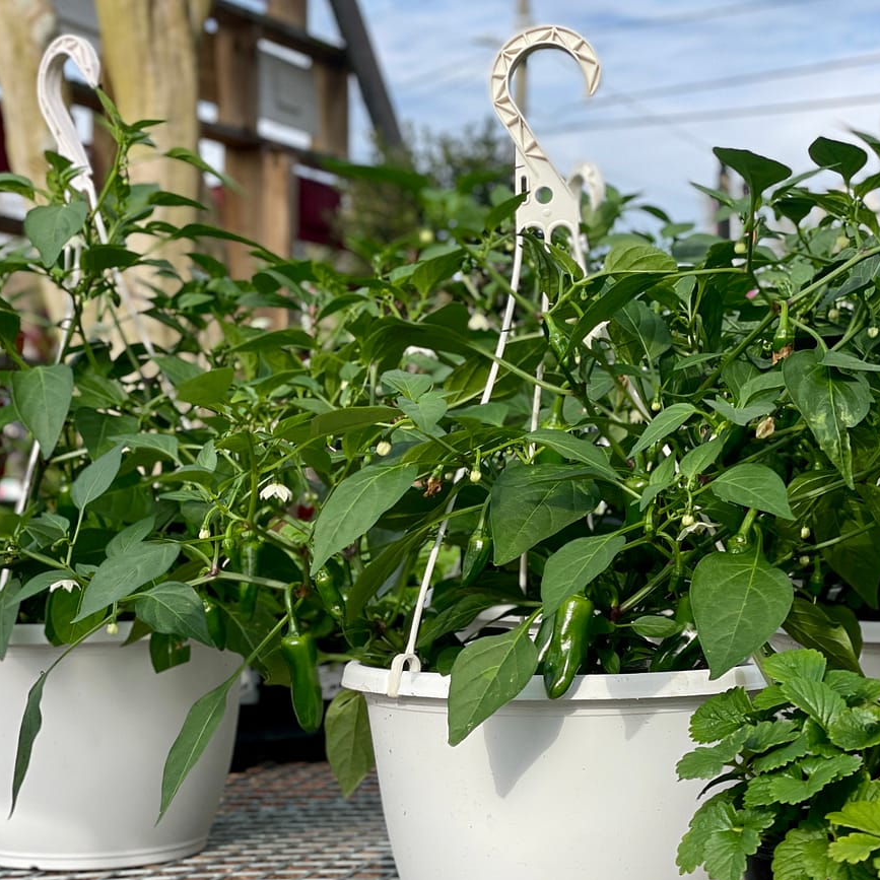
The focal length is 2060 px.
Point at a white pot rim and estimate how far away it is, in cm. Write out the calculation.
Pixel: (576, 692)
Endpoints: (342, 684), (762, 684)
Size in the image = 762 - 342 = 420 px
Physical size ≈ 25.4 cm
Distance = focal length * physical size / size in the image = 2060 * 25.4 / 420 = 124.6 cm
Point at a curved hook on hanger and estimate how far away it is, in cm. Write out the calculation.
Pixel: (528, 149)
Endpoints: (538, 27), (546, 240)
Size in the image = sqrt((546 - 538)^2 + (240 - 27)^2) = 213 px
Physical size ≈ 14.4 cm
Distance = focal length * physical size / size in the image = 2060 * 14.4 / 213 = 139.3 cm
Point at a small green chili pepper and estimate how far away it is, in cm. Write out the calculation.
Pixel: (567, 645)
Endpoints: (551, 697), (581, 594)
Size in the image = sqrt((581 - 551)^2 + (697 - 594)^2) = 107 px
Physical size ≈ 6.4 cm
Distance = focal length * physical size / size in the image = 2060 * 6.4 / 107 = 123.2 cm
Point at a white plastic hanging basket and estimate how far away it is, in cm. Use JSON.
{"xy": [550, 828], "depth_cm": 126.0}
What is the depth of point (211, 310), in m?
1.805
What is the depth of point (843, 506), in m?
1.365
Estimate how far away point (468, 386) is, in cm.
147.3
